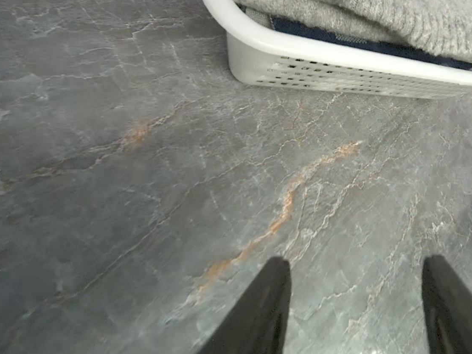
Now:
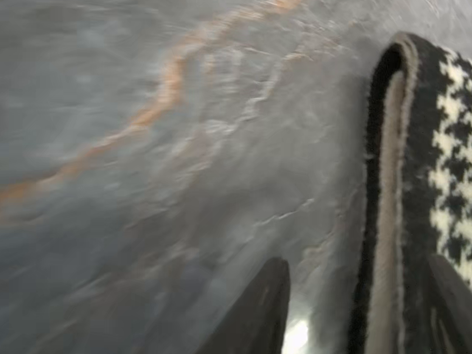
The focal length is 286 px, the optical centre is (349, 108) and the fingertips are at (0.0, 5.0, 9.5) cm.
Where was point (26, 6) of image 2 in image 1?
[232, 165]
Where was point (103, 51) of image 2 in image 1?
[260, 187]
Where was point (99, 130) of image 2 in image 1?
[256, 233]
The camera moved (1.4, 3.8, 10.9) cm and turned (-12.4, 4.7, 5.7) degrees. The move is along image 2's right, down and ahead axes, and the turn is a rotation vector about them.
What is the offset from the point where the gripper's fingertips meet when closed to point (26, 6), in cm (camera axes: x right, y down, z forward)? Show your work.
Same point in image 1: (232, 165)
Lens distortion: small
Without the rotation = (232, 165) rotated by (12.4, -4.7, -5.7) degrees = (210, 116)
Shift in x = 210 - 26 = 184 px
Pixels from centre = 210 - 349 = -139 px
Depth = (focal length · move right - pixels from centre · move ahead) / shift = (286 · 1.4 - (-139) · 10.9) / 184 = (400.4 - (-1515.1)) / 184 = 1915.5 / 184 = 10.4 cm
Right of the camera ≈ -11.8 cm
Down from the camera ≈ -3.5 cm
From the fingertips = (right, down, depth) - fingertips = (-11.8, -3.5, 10.4) - (0.0, 5.0, 9.5) = (-11.8, -8.5, 0.9) cm
Between the fingers? no
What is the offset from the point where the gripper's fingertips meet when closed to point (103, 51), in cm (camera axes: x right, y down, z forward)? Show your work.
Same point in image 1: (260, 187)
Lens distortion: small
Without the rotation = (260, 187) rotated by (12.4, -4.7, -5.7) degrees = (243, 134)
Shift in x = 243 - 103 = 140 px
Pixels from centre = 243 - 349 = -106 px
Depth = (focal length · move right - pixels from centre · move ahead) / shift = (286 · 1.4 - (-106) · 10.9) / 140 = (400.4 - (-1155.4)) / 140 = 1555.8 / 140 = 11.1 cm
Right of the camera = (x - centre x) · depth / focal length = (103 - 349) · 11.1 / 286 = -9.5 cm
Down from the camera = (y - centre y) · depth / focal length = (51 - 108) · 11.1 / 286 = -2.2 cm
From the fingertips = (right, down, depth) - fingertips = (-9.5, -2.2, 11.1) - (0.0, 5.0, 9.5) = (-9.5, -7.2, 1.6) cm
Between the fingers? no
